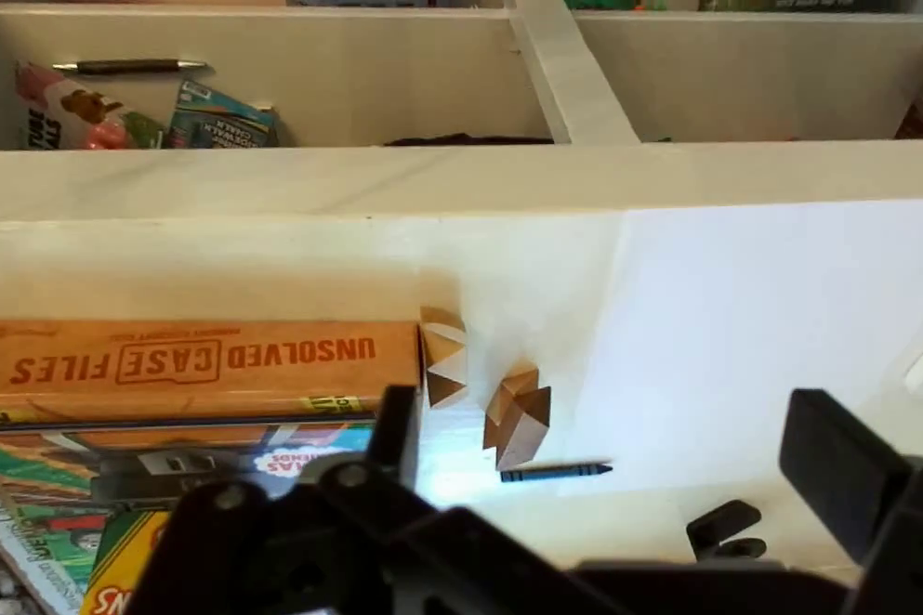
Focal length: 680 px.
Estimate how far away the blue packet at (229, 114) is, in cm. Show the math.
True span ≈ 9.2 cm
Edges: (173, 114), (272, 114)
Span in the image = 272 − 173 = 99 px
Distance from the camera = focal length × true span / span in the image = 680 × 9.2 / 99 = 63.2 cm
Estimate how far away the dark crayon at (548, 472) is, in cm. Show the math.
True span ≈ 8.6 cm
Edges: (500, 477), (611, 467)
Span in the image = √((611 − 500)² + (477 − 467)²) = 111 px
Distance from the camera = focal length × true span / span in the image = 680 × 8.6 / 111 = 52.7 cm
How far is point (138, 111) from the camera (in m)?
0.674
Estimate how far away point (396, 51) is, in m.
0.670
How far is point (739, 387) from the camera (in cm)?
46.5
